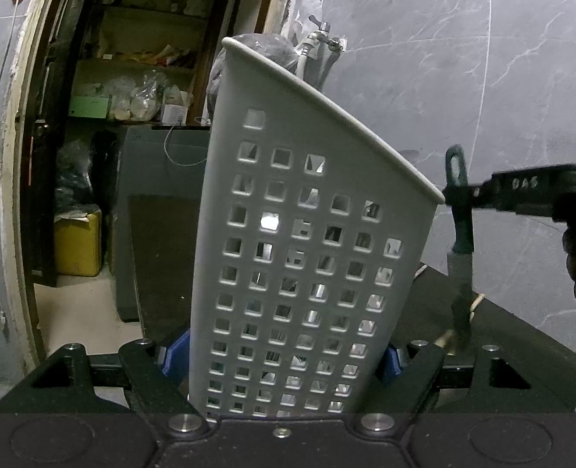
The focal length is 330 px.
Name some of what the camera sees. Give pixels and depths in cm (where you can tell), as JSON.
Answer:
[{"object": "grey tiled wall", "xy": [498, 78], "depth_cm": 43.4}, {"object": "open doorway", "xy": [138, 122]}, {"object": "white perforated utensil holder", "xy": [300, 232], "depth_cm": 10.0}, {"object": "black table", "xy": [520, 341], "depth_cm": 32.4}, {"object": "green-handled utensil", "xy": [464, 232], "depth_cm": 25.4}]

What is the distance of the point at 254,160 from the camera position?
0.300 ft

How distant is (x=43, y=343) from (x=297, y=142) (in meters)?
1.320

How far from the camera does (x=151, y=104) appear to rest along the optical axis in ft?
6.193

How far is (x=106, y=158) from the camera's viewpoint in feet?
5.378

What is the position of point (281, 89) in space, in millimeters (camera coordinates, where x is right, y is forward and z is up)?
(-2, 87, 41)

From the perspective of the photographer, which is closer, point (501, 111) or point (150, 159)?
point (501, 111)

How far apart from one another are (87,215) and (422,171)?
1.584 m

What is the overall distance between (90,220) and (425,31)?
1.668m

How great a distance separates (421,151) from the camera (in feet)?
1.947

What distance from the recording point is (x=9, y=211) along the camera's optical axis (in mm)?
672

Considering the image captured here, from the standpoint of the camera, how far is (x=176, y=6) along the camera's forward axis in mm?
1693

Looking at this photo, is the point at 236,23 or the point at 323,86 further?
the point at 236,23

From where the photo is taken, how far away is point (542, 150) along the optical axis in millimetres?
378

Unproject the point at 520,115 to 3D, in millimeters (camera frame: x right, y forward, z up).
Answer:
(374, 407, 196)

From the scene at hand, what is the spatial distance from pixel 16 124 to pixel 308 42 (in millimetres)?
831

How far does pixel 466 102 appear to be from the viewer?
497 millimetres

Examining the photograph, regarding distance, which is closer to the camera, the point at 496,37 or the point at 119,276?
the point at 496,37
